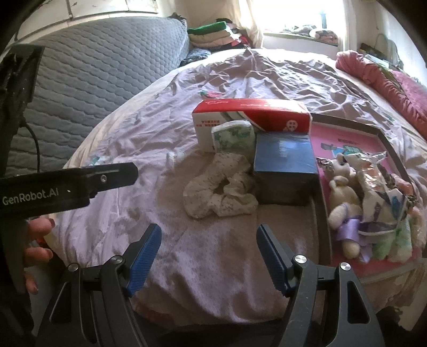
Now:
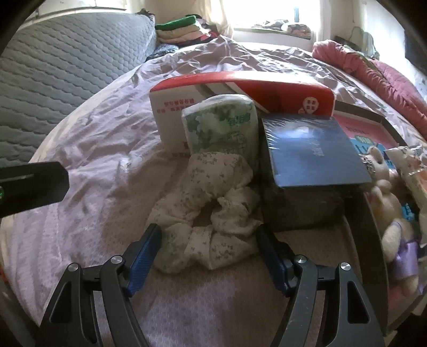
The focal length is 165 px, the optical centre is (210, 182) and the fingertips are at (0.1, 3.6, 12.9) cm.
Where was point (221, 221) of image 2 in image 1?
[227, 189]
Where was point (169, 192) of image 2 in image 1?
[201, 174]
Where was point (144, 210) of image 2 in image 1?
[184, 184]
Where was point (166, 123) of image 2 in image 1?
[202, 133]
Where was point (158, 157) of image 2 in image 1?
[195, 154]
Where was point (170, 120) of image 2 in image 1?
[204, 132]
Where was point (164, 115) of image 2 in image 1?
[201, 128]
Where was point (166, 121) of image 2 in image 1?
[202, 132]
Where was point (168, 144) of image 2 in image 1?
[202, 146]
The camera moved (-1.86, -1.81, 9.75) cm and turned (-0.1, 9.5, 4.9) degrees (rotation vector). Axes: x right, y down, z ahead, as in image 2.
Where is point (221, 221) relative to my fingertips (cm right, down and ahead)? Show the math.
In image 1: (227, 189)
Lens distortion: small
Corrected for the turn = (227, 189) rotated by (0.1, -9.5, -4.9) degrees = (200, 188)
Disparity in y = 188 - 221 = -33 px
Pixels from centre = 188 - 182 = 6 px
Depth = (focal length * move down - pixels from centre * move ahead) / disparity = (165 * (-1.81) - 6 * 9.75) / (-33) = (-298.65 - 58.5) / (-33) = -357.15 / (-33) = 10.8 cm
Right of the camera = (x - centre x) * depth / focal length = (221 - 210) * 10.8 / 165 = 0.7 cm
Down from the camera = (y - centre y) * depth / focal length = (221 - 182) * 10.8 / 165 = 2.6 cm
From the fingertips = (right, down, depth) - fingertips = (0.7, 2.6, 10.8) - (0.1, 3.6, 12.9) = (0.6, -1.0, -2.1) cm
Between the fingers? maybe
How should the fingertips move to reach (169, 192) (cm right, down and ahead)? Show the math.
In image 1: (201, 174)
Lens distortion: too large to triangulate
Depth by eye ~ 14.8 cm
Right of the camera = (x - centre x) * depth / focal length = (169 - 210) * 14.8 / 165 = -3.7 cm
Down from the camera = (y - centre y) * depth / focal length = (192 - 182) * 14.8 / 165 = 0.9 cm
From the fingertips = (right, down, depth) - fingertips = (-3.7, 0.9, 14.8) - (0.1, 3.6, 12.9) = (-3.8, -2.7, 1.9) cm
Between the fingers? no
